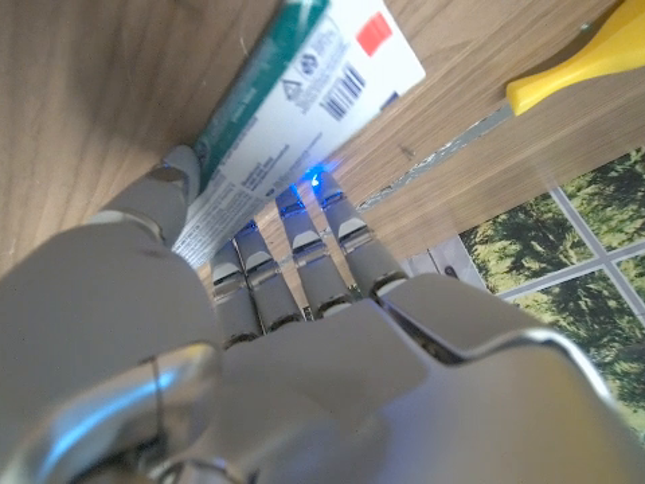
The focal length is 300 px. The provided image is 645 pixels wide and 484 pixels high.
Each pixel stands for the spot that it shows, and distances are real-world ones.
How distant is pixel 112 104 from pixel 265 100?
5.5cm

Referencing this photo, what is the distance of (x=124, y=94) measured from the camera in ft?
0.315

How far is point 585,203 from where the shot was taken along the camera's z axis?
1.275 ft

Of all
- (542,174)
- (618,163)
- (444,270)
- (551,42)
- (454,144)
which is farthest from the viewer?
(444,270)

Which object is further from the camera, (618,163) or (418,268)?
(418,268)

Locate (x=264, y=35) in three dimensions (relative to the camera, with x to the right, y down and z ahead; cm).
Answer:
(-2.0, -6.3, 9.9)

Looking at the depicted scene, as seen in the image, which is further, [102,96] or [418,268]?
[418,268]

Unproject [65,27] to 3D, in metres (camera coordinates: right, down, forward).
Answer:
(-0.071, -0.054, 0.074)

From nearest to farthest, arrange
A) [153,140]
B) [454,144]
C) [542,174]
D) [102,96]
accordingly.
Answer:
[102,96] → [153,140] → [454,144] → [542,174]

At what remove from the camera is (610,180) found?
1.240 ft

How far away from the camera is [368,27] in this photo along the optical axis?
3.84 inches

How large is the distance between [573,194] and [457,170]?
229 mm

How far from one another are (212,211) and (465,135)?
0.169 m

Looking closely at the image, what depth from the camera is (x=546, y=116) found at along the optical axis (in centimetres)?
22.5

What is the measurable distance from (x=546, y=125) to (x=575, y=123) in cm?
3.1

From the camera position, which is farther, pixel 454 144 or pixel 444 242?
pixel 444 242

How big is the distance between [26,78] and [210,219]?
70 millimetres

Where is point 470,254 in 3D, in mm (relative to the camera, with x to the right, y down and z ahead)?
(201, 17, 451)

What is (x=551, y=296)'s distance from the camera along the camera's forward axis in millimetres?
398

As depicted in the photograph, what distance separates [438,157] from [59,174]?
0.726 feet

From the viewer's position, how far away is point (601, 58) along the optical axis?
0.156m

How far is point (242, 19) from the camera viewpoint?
0.092 meters

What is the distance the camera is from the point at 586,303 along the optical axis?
0.380 metres
